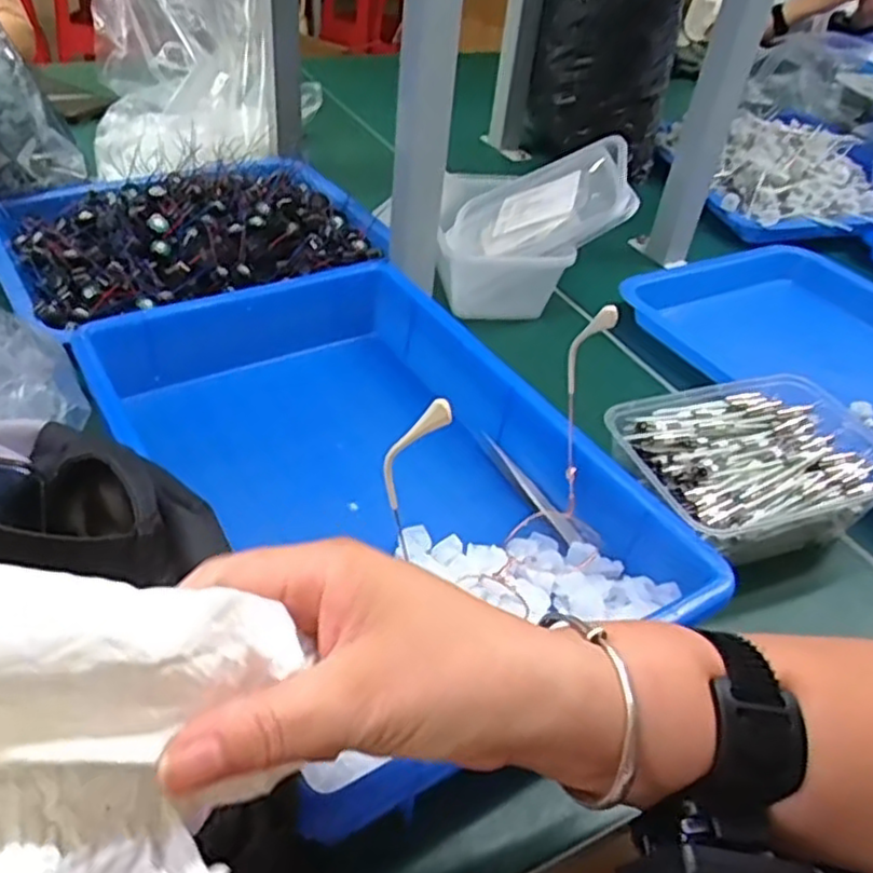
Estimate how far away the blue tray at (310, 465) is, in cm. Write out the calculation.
Opposite edges: (110, 318), (360, 831)
Physical span ≈ 35.9 cm
Span in the image = sqrt((360 - 110)^2 + (831 - 318)^2) = 571 px
Focal length ≈ 750 px
Depth = focal length * physical span / span in the image = 750 * 35.9 / 571 = 47.2 cm
